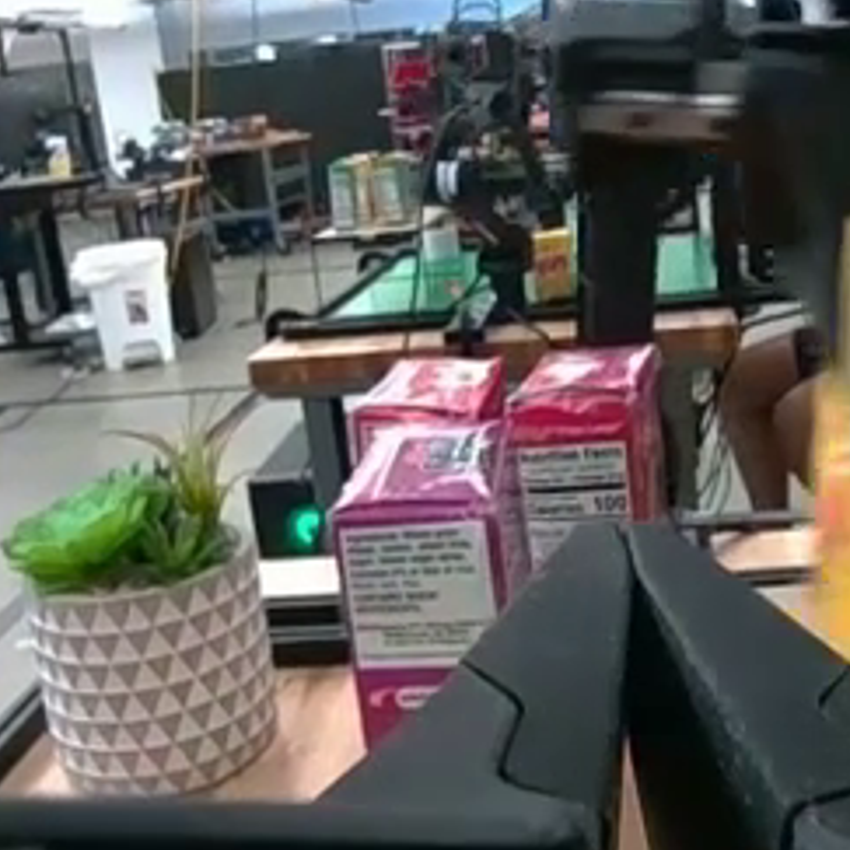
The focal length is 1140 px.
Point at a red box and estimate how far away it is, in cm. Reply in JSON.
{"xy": [438, 390], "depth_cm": 39.5}
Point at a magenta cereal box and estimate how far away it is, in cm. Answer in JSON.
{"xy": [431, 540], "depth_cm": 28.5}
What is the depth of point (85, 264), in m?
5.50
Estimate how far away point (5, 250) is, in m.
5.66
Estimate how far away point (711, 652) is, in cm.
7.7
